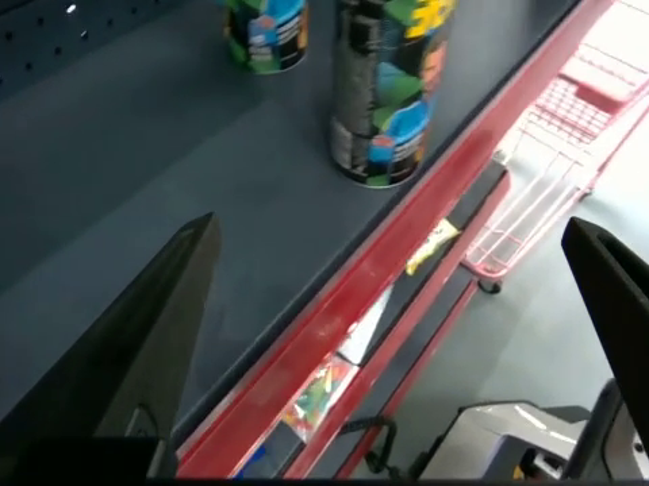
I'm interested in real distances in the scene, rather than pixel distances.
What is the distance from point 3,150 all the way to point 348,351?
47.6 centimetres

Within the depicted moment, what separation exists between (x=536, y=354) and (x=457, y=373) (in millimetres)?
248

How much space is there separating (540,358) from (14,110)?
4.294 ft

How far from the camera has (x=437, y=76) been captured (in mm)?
263

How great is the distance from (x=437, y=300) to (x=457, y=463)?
419 millimetres

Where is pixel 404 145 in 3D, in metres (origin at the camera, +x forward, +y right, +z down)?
(0.291, 0.053, -0.065)

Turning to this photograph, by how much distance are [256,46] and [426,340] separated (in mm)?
907

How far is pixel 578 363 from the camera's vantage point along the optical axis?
4.036ft

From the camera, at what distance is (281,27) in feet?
1.162

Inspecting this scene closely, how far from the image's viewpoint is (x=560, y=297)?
133.2 cm

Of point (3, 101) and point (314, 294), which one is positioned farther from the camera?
point (3, 101)

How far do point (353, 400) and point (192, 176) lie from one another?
46.1 cm

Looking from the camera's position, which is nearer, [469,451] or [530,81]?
[530,81]

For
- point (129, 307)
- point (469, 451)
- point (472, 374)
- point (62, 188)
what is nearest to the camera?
point (129, 307)

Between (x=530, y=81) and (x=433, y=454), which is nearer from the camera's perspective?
(x=530, y=81)

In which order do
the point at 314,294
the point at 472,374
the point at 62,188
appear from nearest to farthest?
the point at 314,294 < the point at 62,188 < the point at 472,374

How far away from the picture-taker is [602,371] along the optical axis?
3.984 feet

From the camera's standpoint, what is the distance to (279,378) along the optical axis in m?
0.251

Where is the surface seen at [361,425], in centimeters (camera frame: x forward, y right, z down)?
(97.1, 8.3, 40.6)

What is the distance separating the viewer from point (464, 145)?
0.341 m

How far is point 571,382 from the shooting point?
120.4cm

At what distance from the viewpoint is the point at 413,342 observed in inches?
43.60

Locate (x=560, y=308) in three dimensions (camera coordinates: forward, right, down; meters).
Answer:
(1.315, 0.730, 0.204)
